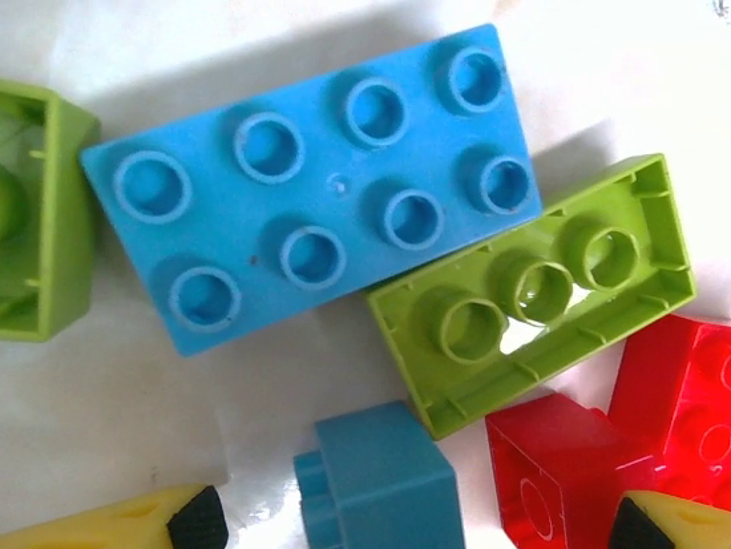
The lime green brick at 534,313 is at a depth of 10cm.
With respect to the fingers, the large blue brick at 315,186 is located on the left.
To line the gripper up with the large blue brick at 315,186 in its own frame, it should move 2cm left and 6cm up.
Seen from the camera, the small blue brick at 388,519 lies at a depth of 8cm.
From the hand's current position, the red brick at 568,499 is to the right.
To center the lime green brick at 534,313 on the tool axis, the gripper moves 2cm right and 3cm up.
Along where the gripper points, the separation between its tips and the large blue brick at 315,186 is 1cm.
